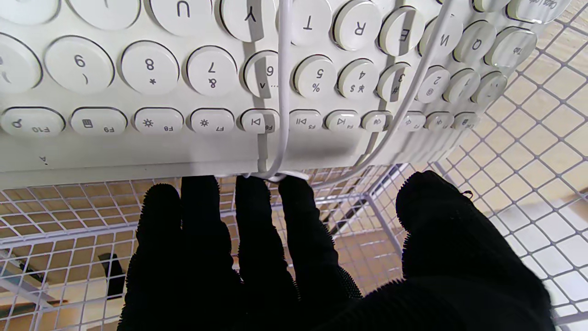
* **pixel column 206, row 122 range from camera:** 9.6 cm
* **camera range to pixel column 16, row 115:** 7.7 cm
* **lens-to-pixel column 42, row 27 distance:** 6.6 cm
